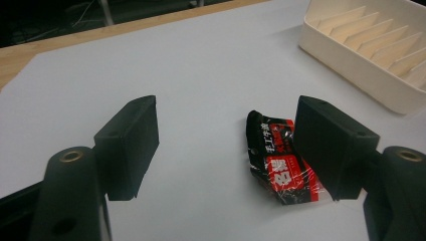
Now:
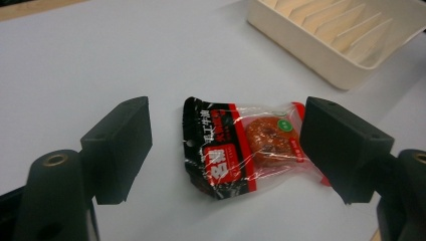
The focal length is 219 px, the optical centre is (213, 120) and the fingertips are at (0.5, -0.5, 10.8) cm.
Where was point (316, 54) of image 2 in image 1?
[372, 78]
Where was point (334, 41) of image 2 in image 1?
[391, 66]
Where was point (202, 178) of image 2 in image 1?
[267, 183]
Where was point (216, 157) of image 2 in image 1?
[278, 166]
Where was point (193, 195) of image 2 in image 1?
[257, 199]
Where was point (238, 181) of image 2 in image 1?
[301, 189]
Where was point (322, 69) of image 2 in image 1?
[376, 93]
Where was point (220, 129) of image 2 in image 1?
[280, 141]
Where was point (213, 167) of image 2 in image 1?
[276, 174]
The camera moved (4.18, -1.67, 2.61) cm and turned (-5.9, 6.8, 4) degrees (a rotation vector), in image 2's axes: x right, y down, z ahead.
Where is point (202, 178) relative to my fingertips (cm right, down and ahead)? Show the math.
Same point in image 1: (267, 183)
Lens distortion: small
Without the rotation = (267, 183) rotated by (5.9, -6.8, -4) degrees = (242, 155)
Shift in x = 242 - 202 = 40 px
Pixels from centre = 242 - 213 = 29 px
Depth = (focal length × move right - pixels from centre × move ahead) / shift = (219 × 4.18 - 29 × 2.61) / 40 = (915.42 - 75.69) / 40 = 839.73 / 40 = 21.0 cm
Right of the camera = (x - centre x) × depth / focal length = (202 - 213) × 21.0 / 219 = -1.1 cm
Down from the camera = (y - centre y) × depth / focal length = (178 - 120) × 21.0 / 219 = 5.6 cm
Offset = (right, down, depth) - fingertips = (-1.1, 5.6, 21.0) - (0.5, -0.5, 10.8) = (-1.6, 6.1, 10.2) cm
Is that point where the fingertips would close? no
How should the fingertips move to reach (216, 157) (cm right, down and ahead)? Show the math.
Same point in image 1: (278, 166)
Lens distortion: small
Without the rotation = (278, 166) rotated by (5.9, -6.8, -4) degrees = (252, 138)
Shift in x = 252 - 216 = 36 px
Pixels from centre = 252 - 213 = 39 px
Depth = (focal length × move right - pixels from centre × move ahead) / shift = (219 × 4.18 - 39 × 2.61) / 36 = (915.42 - 101.79) / 36 = 813.63 / 36 = 22.6 cm
Right of the camera = (x - centre x) × depth / focal length = (216 - 213) × 22.6 / 219 = 0.3 cm
Down from the camera = (y - centre y) × depth / focal length = (157 - 120) × 22.6 / 219 = 3.8 cm
Offset = (right, down, depth) - fingertips = (0.3, 3.8, 22.6) - (0.5, -0.5, 10.8) = (-0.2, 4.3, 11.8) cm
Is that point where the fingertips would close? no
